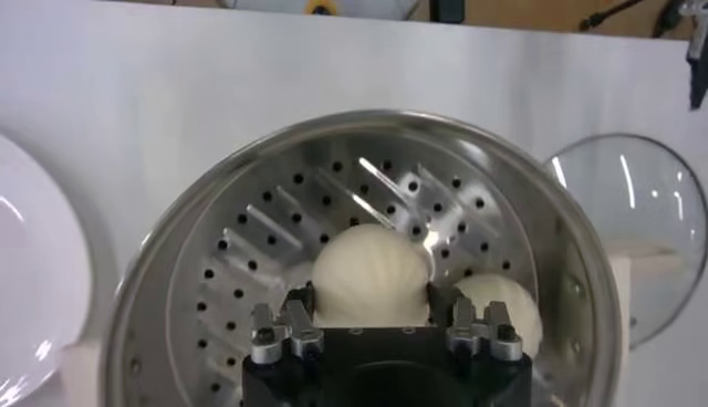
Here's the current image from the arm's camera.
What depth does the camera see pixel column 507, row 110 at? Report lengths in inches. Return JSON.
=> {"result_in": 16.6}
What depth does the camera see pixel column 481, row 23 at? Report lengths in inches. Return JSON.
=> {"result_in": 43.4}
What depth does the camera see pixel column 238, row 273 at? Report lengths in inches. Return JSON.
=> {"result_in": 10.1}
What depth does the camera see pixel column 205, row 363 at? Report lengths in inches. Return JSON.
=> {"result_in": 10.4}
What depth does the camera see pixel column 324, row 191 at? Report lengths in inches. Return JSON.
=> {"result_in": 10.0}
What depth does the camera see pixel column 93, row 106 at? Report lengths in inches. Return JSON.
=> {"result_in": 14.2}
